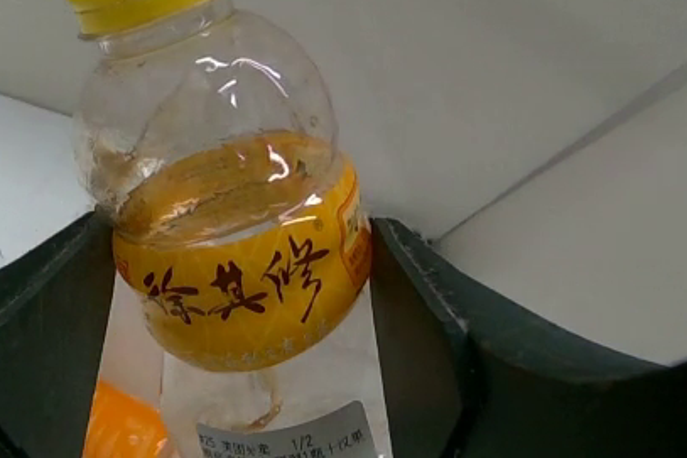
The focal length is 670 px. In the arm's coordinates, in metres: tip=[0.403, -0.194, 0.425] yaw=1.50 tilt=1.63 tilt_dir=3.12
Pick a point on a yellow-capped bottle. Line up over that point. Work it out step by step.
Yellow-capped bottle: at (220, 176)
Spot straight below the gripper: (241, 231)
Error right in the image ≈ -0.020 m
Error up in the image ≈ -0.009 m, ignoring height (the point only appears above the landing spot because of the viewpoint)
Image right, in the arm's axes = (cos(yaw), sin(yaw)) = (cos(1.50), sin(1.50)) = (0.071, 0.997)
Image up, in the arm's axes = (-sin(yaw), cos(yaw)) = (-0.997, 0.071)
Move = error right * image right + error up * image up = -0.020 * (0.071, 0.997) + (-0.009) * (-0.997, 0.071) = (0.008, -0.021) m
Target = tip + move = (0.403, -0.194) + (0.008, -0.021) = (0.411, -0.215) m
Distance to move = sqrt(0.008^2 + (-0.021)^2) = 0.022 m
Lined up before moving (within 0.02 m)? 0.022 >= 0.02, so no
